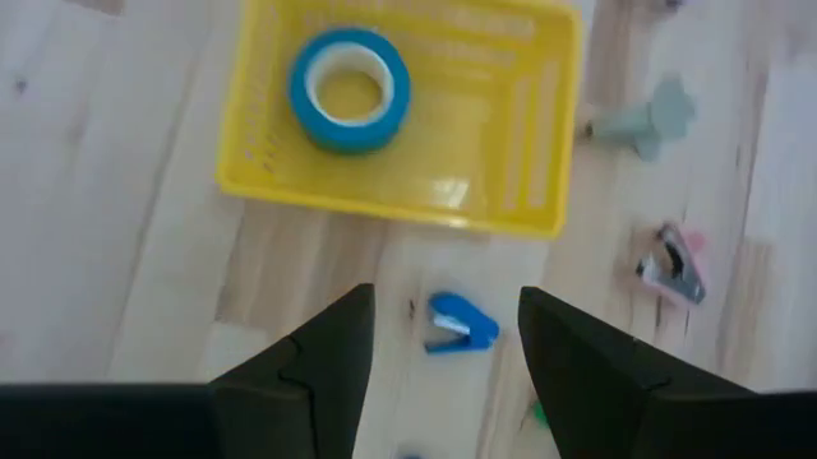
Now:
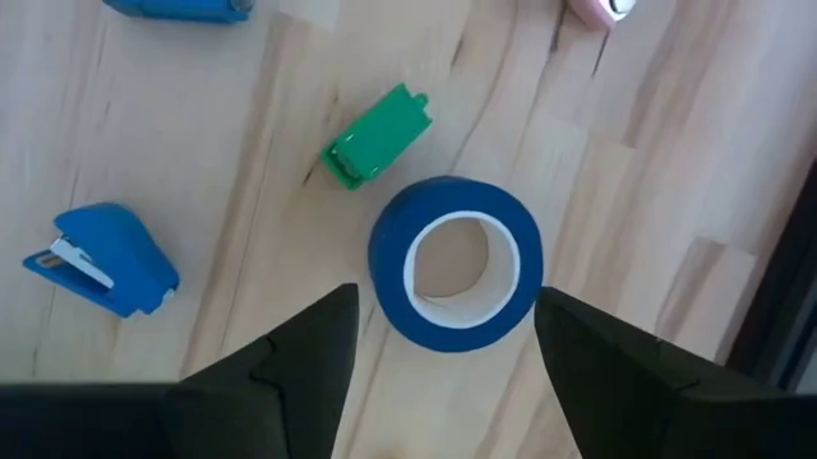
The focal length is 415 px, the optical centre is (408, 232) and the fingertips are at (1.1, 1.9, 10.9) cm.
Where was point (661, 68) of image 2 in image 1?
[727, 327]
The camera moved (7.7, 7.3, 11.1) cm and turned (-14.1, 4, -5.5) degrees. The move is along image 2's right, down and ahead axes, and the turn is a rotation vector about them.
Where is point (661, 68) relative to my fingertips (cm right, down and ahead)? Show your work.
Match in image 1: (727, 327)
Lens distortion: small
Without the rotation = (727, 327) rotated by (14.1, -4, 5.5) degrees = (669, 248)
Shift in y = 248 - 68 = 180 px
Pixels from centre = 248 - 232 = 16 px
Depth = (focal length * move down - pixels from centre * move ahead) / shift = (415 * 7.3 - 16 * 11.1) / 180 = (3029.5 - 177.6) / 180 = 2851.9 / 180 = 15.8 cm
Right of the camera ≈ 9.8 cm
Down from the camera ≈ -6.3 cm
From the fingertips = (right, down, depth) - fingertips = (9.8, -6.3, 15.8) - (1.1, 1.9, 10.9) = (8.7, -8.2, 4.9) cm
Between the fingers? no
